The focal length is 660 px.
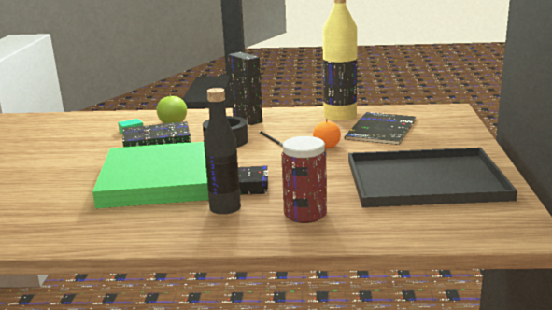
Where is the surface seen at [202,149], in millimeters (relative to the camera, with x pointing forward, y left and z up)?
(1458, 162, 11)

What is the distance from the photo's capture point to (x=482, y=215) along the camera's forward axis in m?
1.187

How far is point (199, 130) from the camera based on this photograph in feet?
5.575

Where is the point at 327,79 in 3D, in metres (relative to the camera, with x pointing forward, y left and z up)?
(1.705, -0.132, 0.193)

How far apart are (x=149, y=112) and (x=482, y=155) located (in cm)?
92.0

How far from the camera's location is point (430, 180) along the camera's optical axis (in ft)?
4.378

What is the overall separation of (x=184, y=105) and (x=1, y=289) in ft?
3.964

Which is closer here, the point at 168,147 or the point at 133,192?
the point at 133,192

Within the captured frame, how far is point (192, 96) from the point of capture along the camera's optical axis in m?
2.807

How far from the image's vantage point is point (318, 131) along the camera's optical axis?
151.3cm

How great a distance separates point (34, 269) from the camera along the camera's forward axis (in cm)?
111.5

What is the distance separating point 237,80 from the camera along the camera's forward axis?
5.617ft

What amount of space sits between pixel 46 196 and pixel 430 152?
0.815m

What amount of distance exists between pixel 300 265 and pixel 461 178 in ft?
1.455

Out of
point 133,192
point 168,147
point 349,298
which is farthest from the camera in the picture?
point 349,298

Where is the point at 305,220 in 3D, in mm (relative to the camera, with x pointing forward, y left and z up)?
(1180, -54, -118)

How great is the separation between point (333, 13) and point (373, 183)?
20.59 inches

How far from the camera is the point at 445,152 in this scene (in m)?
1.445

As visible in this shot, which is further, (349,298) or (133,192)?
(349,298)

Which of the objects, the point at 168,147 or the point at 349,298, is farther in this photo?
the point at 349,298

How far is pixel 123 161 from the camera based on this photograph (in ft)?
4.639

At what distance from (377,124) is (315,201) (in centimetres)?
54.4

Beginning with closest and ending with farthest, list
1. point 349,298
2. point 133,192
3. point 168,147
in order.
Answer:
point 133,192
point 168,147
point 349,298
